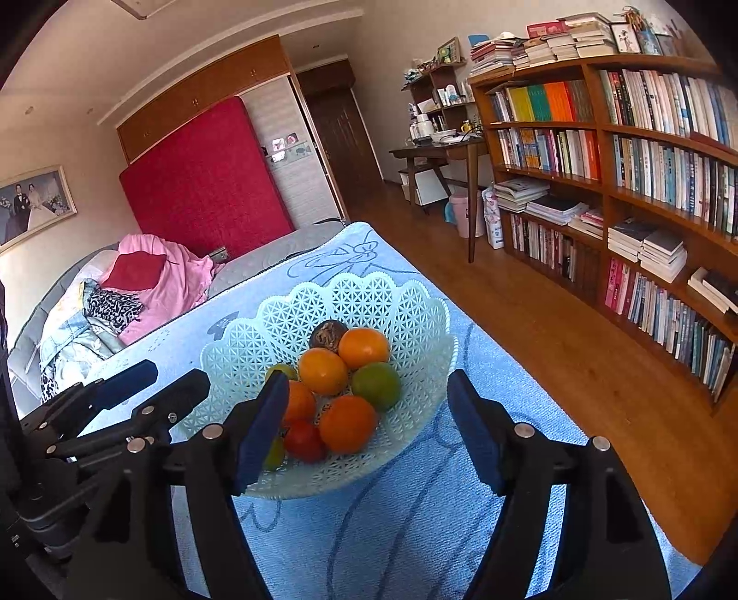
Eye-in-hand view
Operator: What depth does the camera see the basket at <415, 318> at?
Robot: around 0.22 meters
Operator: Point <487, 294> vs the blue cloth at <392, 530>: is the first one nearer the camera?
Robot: nope
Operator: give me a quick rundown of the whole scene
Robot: Black gripper fingers are in the foreground, near a light blue openwork basket of fruit sitting on a blue patterned cloth. A wooden bookcase full of books runs along the right side over a wood-look floor. On the left there's a grey sofa piled with fabrics, a framed wedding picture on the wall and a big red panel behind.
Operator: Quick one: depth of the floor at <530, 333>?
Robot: around 1.08 meters
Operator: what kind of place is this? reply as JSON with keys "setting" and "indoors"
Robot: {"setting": "room in a home", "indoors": true}
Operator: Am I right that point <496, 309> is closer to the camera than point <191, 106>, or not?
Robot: yep
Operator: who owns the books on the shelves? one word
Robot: Unknown
